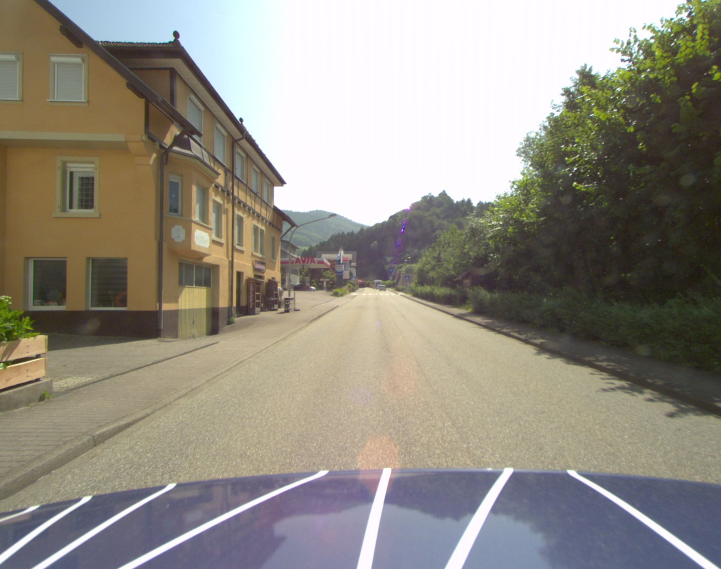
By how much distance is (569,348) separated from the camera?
8.87 meters

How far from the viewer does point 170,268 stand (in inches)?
473

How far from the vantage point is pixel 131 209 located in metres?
11.2

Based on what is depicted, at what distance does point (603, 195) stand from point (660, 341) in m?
3.91

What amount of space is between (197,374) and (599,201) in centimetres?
1060

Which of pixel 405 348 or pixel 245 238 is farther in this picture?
pixel 245 238

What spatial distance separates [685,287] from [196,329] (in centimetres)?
1599

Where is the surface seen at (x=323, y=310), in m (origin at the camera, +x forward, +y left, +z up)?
(23.12, 2.27, -1.69)

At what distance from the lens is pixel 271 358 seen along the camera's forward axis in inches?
347

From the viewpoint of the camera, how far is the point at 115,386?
6.28 metres

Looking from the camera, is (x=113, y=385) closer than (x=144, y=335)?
Yes

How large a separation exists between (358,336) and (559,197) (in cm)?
830

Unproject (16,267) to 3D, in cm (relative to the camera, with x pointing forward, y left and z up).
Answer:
(1124, 990, 47)

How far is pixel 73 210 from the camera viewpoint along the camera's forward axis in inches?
460

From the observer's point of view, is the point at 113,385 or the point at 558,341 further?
the point at 558,341

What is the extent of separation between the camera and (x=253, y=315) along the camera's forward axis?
62.0 ft

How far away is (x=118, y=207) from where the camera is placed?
11.2 meters

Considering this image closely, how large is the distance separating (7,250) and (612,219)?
1707 cm

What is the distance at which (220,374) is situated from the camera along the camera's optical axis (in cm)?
717

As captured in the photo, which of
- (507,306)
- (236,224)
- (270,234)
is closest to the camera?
(507,306)

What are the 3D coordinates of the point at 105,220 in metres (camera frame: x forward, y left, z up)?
(11.20, 7.44, 1.88)

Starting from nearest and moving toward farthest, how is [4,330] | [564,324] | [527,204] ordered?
[4,330], [564,324], [527,204]

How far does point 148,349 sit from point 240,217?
9.52 metres
